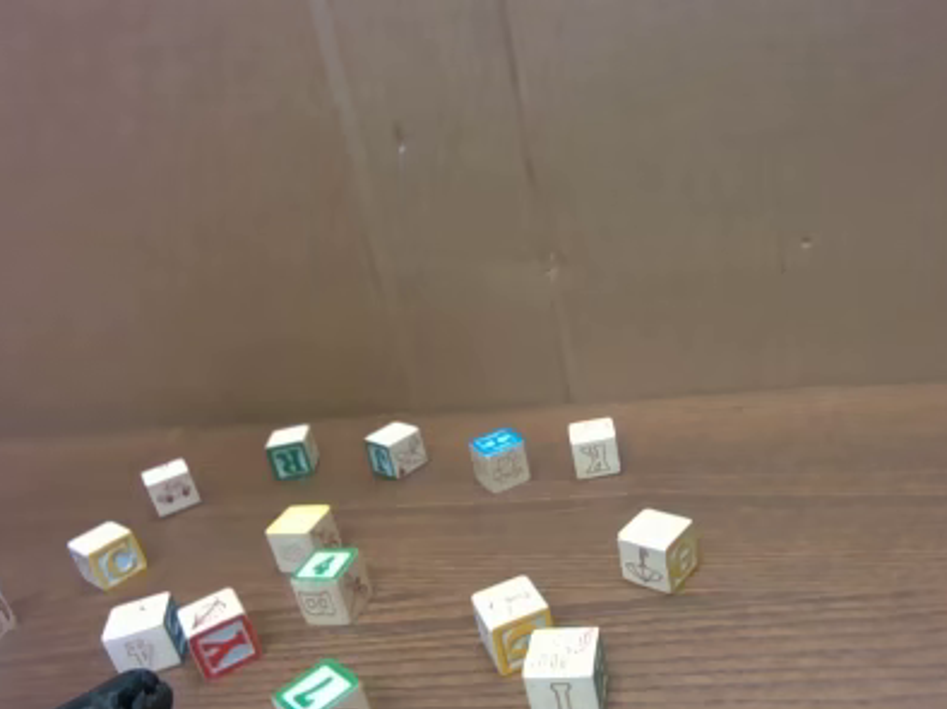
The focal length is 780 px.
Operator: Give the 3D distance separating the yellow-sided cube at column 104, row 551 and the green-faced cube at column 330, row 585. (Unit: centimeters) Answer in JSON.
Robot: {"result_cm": 19}
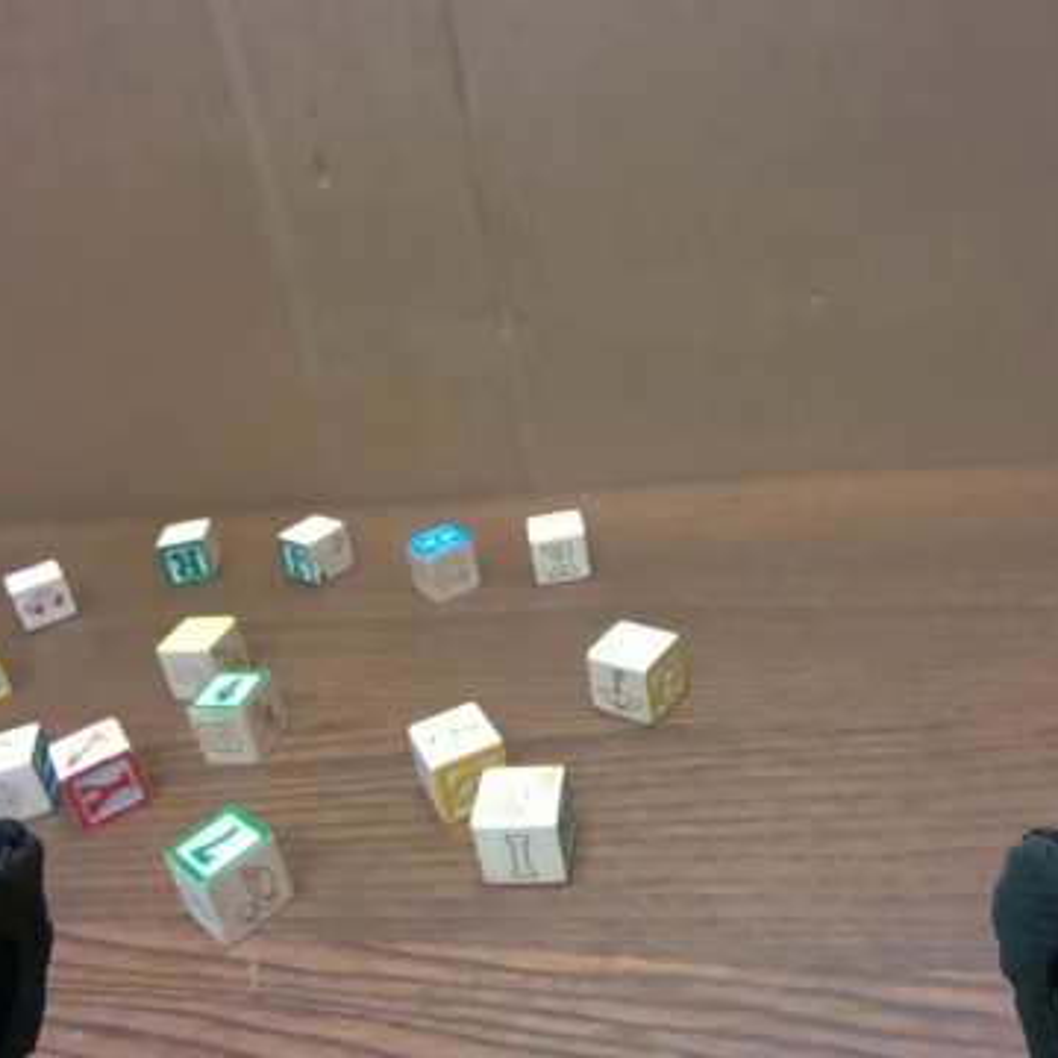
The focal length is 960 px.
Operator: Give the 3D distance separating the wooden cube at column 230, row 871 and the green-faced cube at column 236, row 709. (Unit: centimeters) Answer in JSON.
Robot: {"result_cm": 10}
